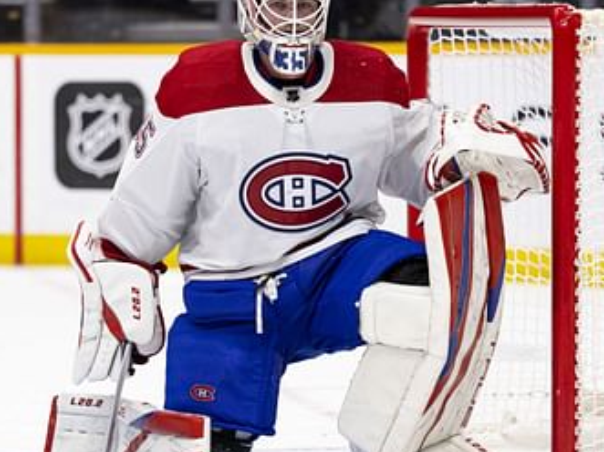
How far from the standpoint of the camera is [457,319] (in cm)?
674

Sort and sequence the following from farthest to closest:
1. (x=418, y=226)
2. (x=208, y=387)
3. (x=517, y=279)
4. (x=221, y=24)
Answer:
(x=221, y=24) → (x=517, y=279) → (x=418, y=226) → (x=208, y=387)

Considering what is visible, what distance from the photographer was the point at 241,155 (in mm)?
7006

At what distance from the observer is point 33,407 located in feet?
31.3

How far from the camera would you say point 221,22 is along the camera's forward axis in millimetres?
15546

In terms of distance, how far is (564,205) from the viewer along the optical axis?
703 centimetres

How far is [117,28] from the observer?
621 inches

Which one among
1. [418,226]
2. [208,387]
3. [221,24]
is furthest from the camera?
[221,24]

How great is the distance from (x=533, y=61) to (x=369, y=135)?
6.42 feet

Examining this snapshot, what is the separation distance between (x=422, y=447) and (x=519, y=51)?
2.78 metres

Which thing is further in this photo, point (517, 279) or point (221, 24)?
point (221, 24)

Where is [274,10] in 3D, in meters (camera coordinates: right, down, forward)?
(-0.05, -0.37, 7.00)

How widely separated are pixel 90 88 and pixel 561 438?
8.20 m

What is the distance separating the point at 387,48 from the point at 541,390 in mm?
5714

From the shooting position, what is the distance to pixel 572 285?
7.05 meters

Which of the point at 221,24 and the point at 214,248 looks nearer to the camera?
the point at 214,248

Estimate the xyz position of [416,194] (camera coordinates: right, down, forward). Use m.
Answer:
(0.21, -0.06, 7.43)

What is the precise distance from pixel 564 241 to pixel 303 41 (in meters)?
0.56

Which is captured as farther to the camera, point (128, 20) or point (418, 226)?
point (128, 20)

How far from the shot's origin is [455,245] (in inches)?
266

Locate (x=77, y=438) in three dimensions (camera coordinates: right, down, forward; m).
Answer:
(-0.38, 0.36, 7.08)

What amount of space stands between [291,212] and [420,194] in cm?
40

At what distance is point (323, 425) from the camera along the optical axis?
356 inches
